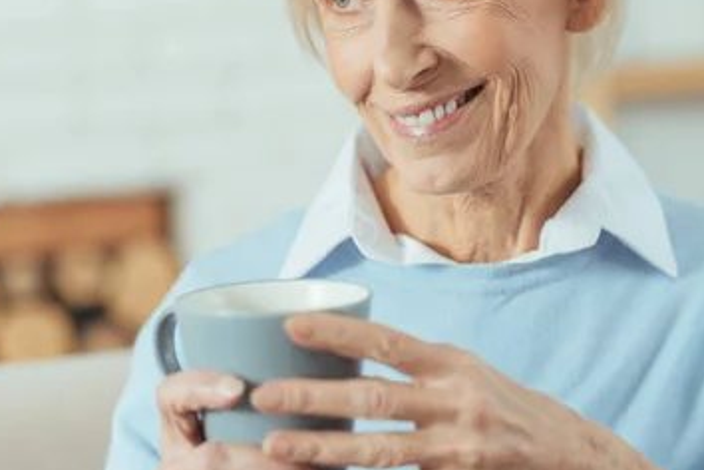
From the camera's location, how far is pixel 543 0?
1312 mm

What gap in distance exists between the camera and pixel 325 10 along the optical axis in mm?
1295

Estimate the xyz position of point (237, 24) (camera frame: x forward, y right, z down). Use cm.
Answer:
(332, -23, -43)

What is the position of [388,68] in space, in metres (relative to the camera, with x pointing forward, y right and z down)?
(1.23, 0.03, -0.13)

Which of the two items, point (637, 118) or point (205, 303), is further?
point (637, 118)

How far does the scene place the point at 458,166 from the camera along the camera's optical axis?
1282 mm

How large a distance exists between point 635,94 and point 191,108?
3.27 ft

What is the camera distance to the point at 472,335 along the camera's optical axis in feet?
4.36

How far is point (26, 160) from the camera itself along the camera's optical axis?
3.24 meters

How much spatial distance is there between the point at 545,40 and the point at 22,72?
2.08m

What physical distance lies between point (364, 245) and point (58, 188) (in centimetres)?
200

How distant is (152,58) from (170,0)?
0.12 metres

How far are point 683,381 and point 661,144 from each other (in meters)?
2.42

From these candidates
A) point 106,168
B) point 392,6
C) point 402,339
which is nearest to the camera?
point 402,339

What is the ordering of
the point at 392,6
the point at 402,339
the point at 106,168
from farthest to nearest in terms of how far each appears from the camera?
the point at 106,168 → the point at 392,6 → the point at 402,339

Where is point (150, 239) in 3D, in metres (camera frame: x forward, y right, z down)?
(3.36, -0.42, 0.01)

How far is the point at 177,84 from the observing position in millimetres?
3290

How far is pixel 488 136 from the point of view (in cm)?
129

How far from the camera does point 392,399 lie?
922mm

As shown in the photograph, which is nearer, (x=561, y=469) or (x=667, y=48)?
(x=561, y=469)

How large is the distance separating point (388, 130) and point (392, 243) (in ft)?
0.43

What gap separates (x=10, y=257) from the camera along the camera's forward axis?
3.31 meters

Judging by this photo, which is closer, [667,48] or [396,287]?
[396,287]
